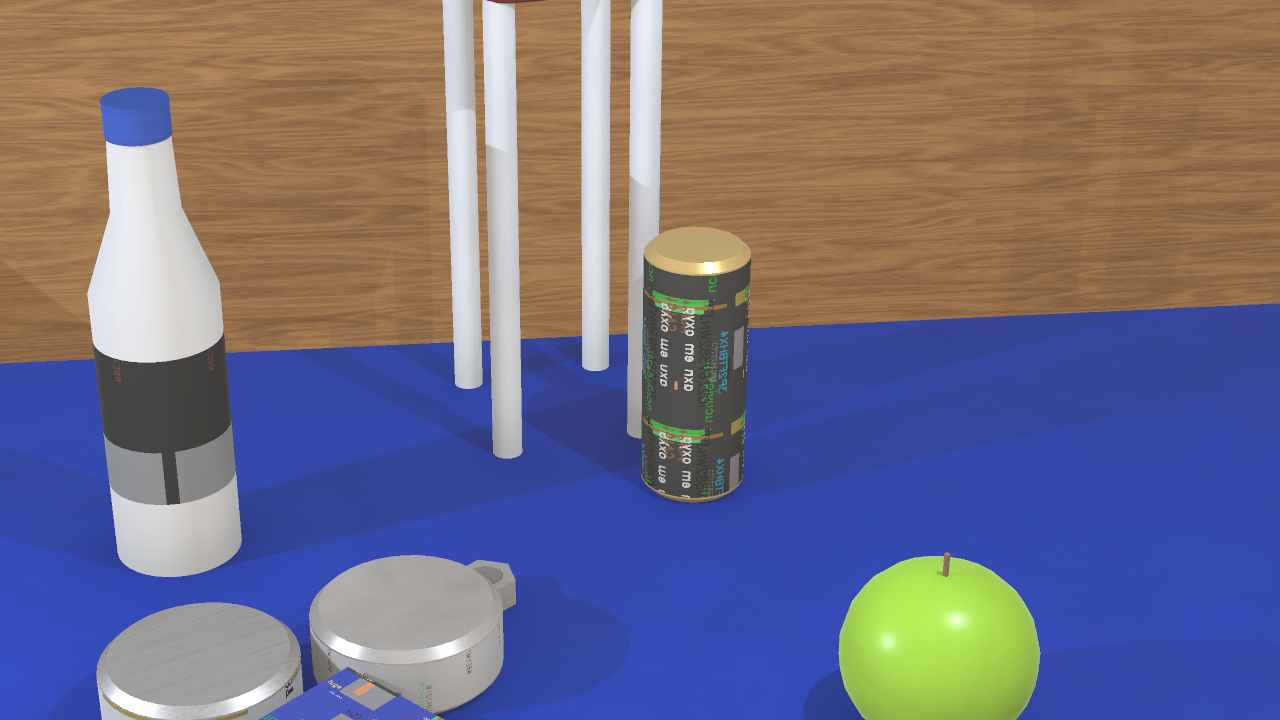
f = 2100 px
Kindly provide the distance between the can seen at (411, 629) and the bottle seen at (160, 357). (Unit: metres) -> 0.175 m
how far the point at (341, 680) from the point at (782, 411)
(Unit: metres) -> The distance is about 0.366 m.
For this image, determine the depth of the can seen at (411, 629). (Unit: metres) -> I'd estimate 0.908 m.
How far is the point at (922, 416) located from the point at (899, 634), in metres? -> That's roughly 0.322 m.
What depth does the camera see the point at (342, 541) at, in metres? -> About 1.039 m.
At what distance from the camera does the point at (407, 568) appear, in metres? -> Roughly 0.952 m.
